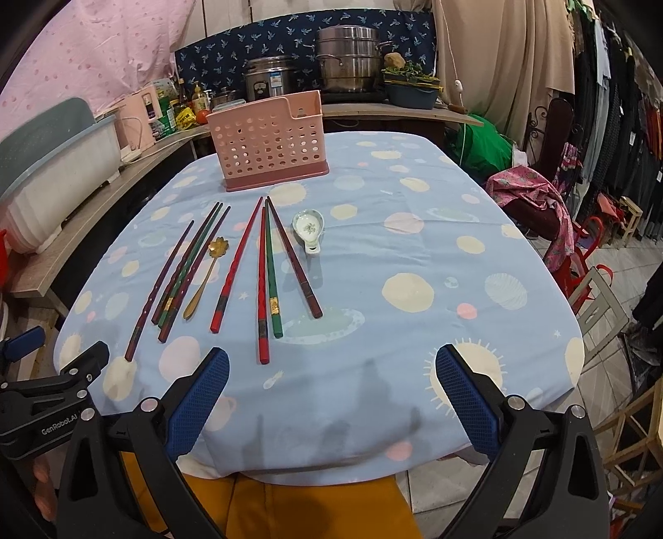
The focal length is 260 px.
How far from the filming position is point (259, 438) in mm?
148

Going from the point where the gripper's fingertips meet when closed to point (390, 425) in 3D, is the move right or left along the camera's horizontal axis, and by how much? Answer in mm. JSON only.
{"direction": "right", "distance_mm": 37}

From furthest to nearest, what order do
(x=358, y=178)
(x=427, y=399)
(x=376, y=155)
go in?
(x=376, y=155) → (x=358, y=178) → (x=427, y=399)

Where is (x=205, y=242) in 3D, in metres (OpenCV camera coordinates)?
(-0.166, -0.047, 0.304)

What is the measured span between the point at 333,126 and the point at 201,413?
99.0cm

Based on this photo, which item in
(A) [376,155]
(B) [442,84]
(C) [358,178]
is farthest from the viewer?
(B) [442,84]

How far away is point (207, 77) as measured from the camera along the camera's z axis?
997 millimetres

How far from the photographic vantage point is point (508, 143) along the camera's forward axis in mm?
932

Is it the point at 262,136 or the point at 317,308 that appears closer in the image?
the point at 317,308

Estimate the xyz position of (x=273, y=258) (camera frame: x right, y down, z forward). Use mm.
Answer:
(-65, -23, 275)

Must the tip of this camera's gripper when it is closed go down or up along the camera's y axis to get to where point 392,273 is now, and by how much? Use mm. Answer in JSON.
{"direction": "up", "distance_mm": 42}

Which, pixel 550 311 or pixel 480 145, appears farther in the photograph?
pixel 480 145

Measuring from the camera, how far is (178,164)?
2.421ft

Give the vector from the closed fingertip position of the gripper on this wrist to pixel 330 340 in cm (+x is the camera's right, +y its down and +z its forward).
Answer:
(-0.4, 1.2, 7.1)

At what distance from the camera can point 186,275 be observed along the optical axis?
0.268 meters

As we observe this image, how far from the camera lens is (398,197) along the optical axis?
1.120ft

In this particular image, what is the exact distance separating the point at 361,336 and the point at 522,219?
1091 millimetres

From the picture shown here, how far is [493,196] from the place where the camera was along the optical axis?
919mm

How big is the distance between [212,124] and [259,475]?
1.481ft

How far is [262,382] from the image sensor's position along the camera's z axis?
0.178m

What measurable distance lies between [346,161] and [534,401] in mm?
461

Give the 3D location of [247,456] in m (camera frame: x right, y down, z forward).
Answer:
(-0.059, 0.123, 0.140)

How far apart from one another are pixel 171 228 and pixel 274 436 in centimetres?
35.4

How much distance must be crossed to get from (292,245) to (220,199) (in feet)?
0.657

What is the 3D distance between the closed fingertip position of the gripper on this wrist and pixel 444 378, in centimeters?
5.7

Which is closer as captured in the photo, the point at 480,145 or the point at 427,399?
the point at 427,399

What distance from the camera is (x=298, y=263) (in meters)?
0.261
